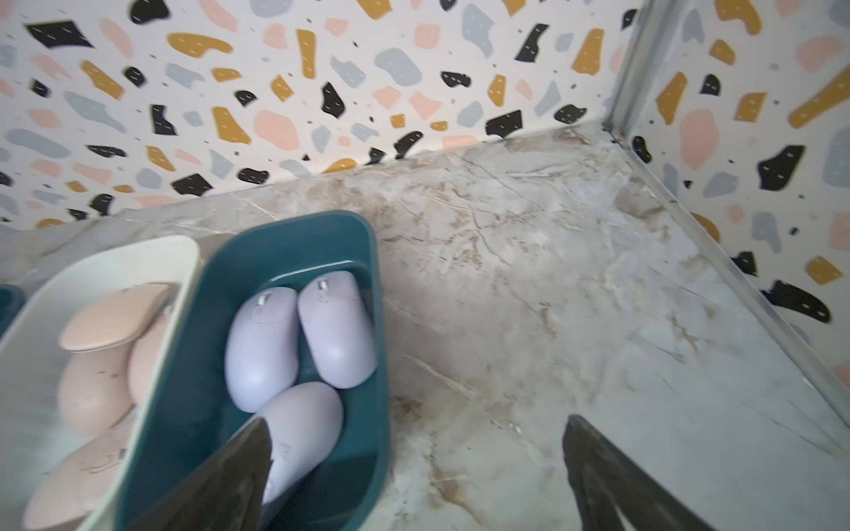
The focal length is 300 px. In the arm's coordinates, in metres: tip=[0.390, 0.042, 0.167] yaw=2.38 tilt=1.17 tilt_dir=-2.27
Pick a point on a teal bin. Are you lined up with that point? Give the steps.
Teal bin: at (281, 253)
Where the gripper would land, going straight down: (449, 487)
Offset right in the picture ~ -0.164 m
Offset up in the picture ~ 0.185 m
Picture right, in the arm's axes = (cos(yaw), sin(yaw)) = (cos(2.38), sin(2.38)) = (-0.724, 0.690)
Picture up, in the arm's axes = (-sin(yaw), cos(yaw)) = (-0.690, -0.724)
Move = offset right * picture right + offset up * picture up = -0.164 * (-0.724, 0.690) + 0.185 * (-0.690, -0.724) = (-0.009, -0.247) m
Goal = tip + move = (0.390, 0.042) + (-0.009, -0.247) = (0.381, -0.205) m
Length of the move = sqrt((-0.009)**2 + (-0.247)**2) = 0.247 m
Lined up (within 0.02 m)? 0.247 >= 0.02, so no
